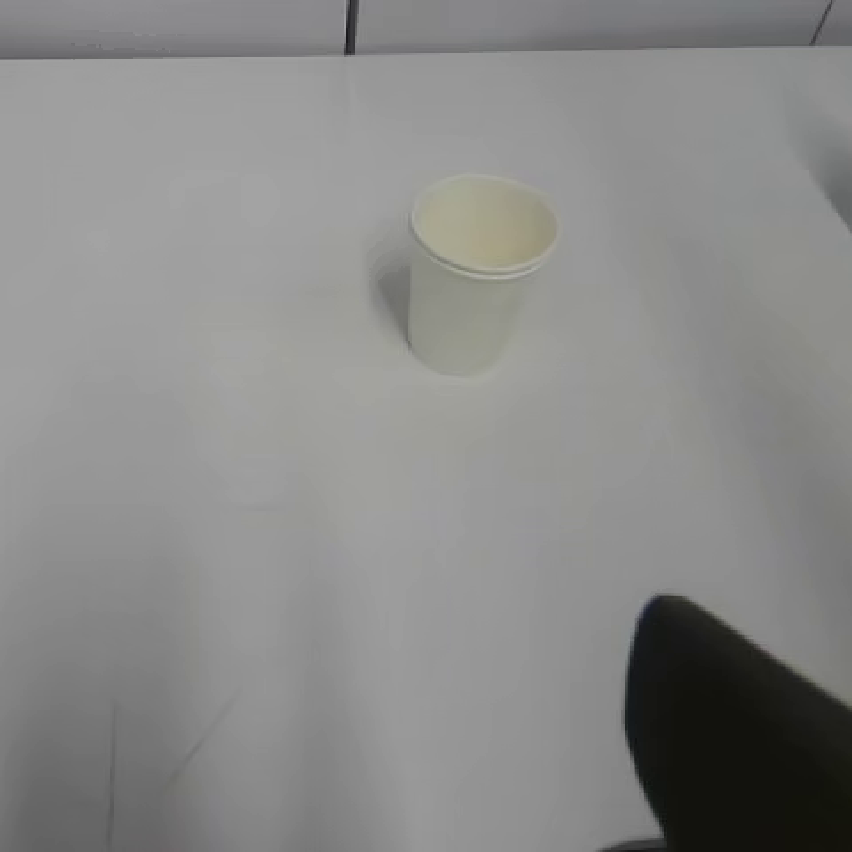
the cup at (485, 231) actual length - 4.0 inches
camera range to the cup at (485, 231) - 18.2 inches
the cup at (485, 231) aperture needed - 2.3 inches
